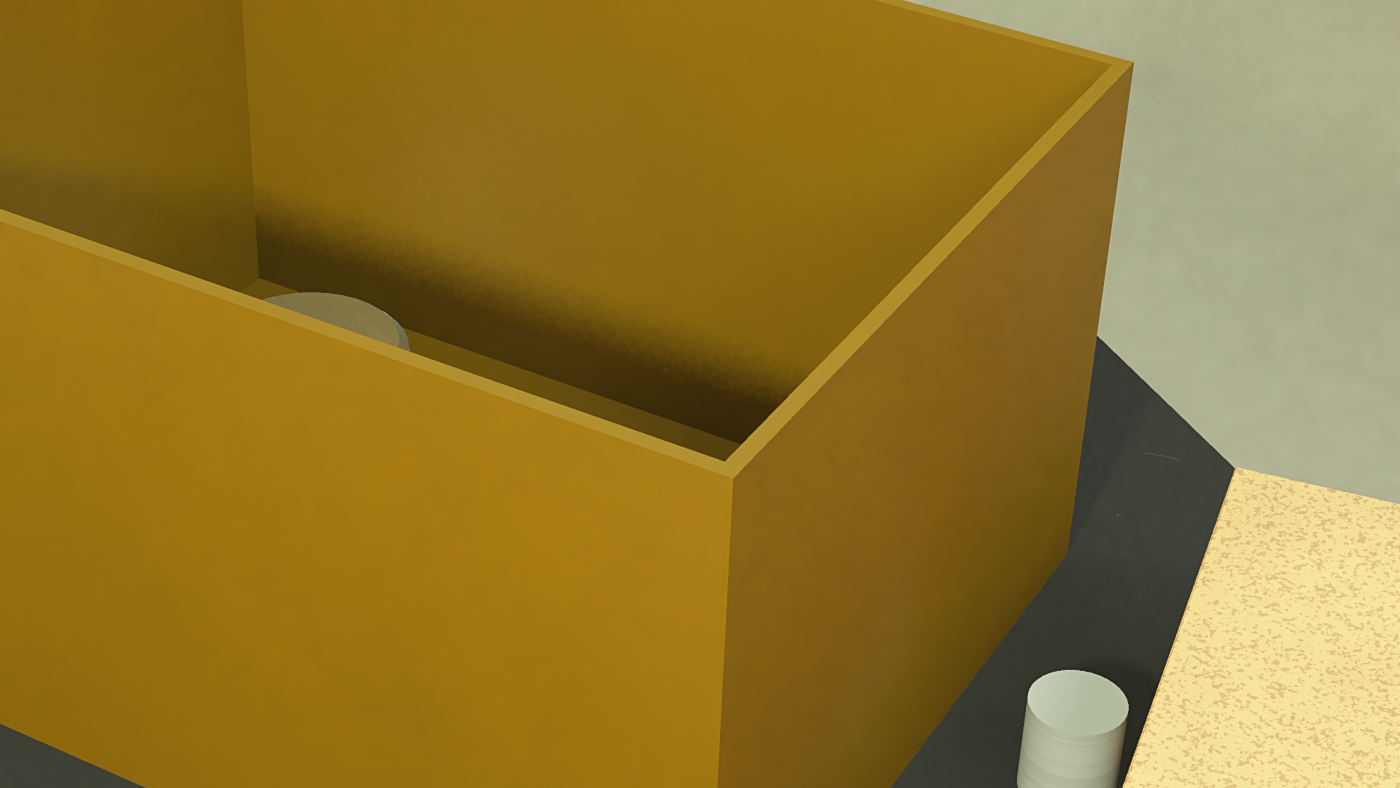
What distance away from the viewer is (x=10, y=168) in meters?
1.087

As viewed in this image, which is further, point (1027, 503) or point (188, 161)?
point (188, 161)

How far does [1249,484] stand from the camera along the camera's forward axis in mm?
1000

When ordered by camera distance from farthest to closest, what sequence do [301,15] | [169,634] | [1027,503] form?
[301,15] → [1027,503] → [169,634]

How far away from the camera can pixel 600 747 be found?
859 millimetres

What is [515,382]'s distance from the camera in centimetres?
120.4

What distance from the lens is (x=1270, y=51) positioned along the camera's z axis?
3525mm

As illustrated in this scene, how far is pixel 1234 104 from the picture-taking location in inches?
133.96

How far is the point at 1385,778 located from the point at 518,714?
27.1 centimetres

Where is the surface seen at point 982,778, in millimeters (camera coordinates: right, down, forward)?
(102, 138, 1008)

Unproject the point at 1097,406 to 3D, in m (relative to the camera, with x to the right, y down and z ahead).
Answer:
(0.172, 0.005, 1.210)

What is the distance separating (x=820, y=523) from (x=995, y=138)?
0.239 meters

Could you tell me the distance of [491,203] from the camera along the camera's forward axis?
46.29 inches

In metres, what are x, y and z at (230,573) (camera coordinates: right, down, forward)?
(-0.152, 0.058, 0.907)

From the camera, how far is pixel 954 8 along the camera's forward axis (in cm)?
359.6

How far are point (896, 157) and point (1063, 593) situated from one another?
0.185m

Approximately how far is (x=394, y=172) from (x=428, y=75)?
5.5 cm

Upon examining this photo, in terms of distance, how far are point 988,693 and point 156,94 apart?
16.62 inches

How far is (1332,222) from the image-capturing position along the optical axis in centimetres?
317.2

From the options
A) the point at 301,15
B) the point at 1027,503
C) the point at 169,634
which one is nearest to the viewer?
the point at 169,634

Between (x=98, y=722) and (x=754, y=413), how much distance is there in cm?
31.2

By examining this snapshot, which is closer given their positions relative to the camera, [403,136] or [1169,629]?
[1169,629]
